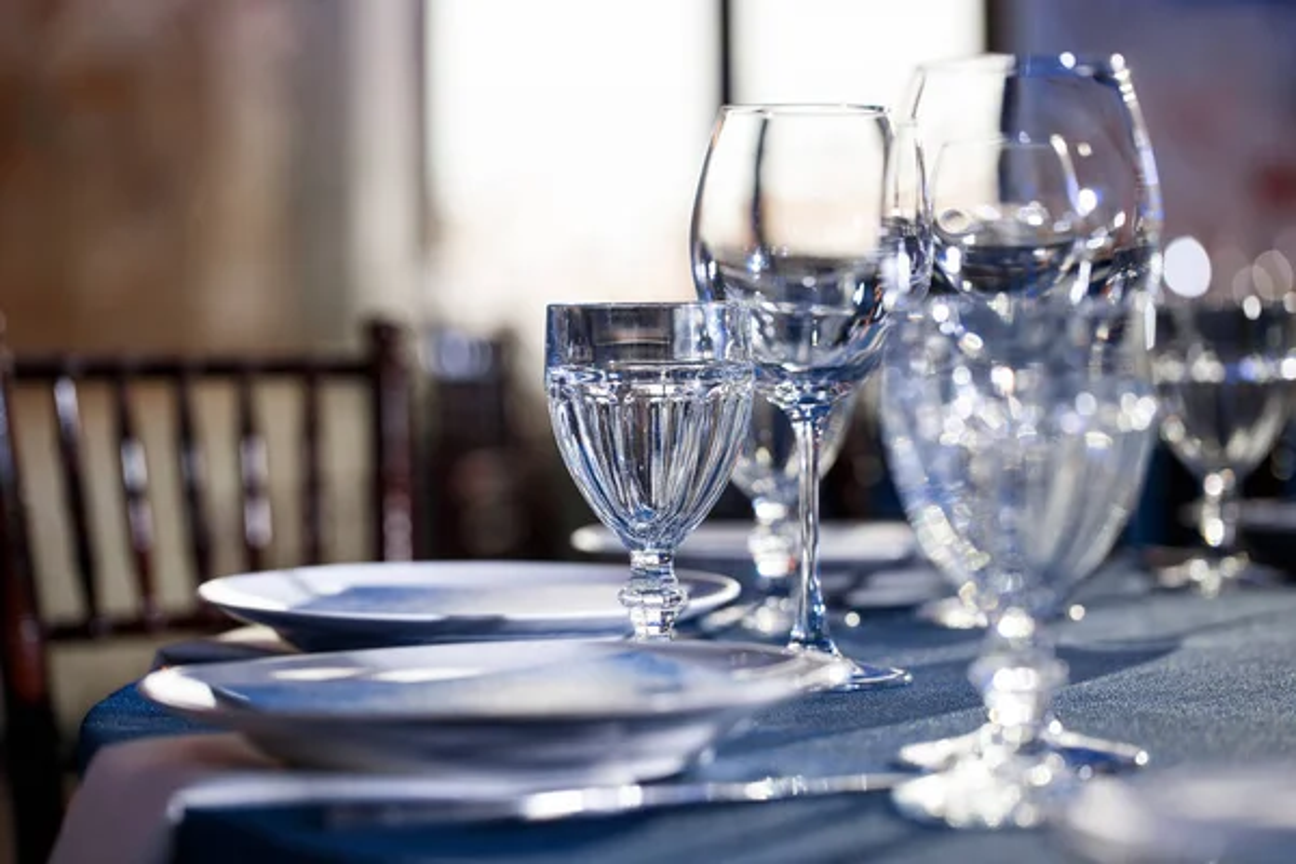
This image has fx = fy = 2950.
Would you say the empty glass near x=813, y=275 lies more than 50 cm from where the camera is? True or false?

True.

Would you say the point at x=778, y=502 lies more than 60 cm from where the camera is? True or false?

True.

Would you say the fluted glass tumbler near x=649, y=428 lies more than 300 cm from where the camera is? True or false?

False.

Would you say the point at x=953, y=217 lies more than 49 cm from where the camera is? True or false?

True.

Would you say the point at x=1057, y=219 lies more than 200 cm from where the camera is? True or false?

False.

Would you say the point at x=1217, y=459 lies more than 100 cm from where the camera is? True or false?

True.

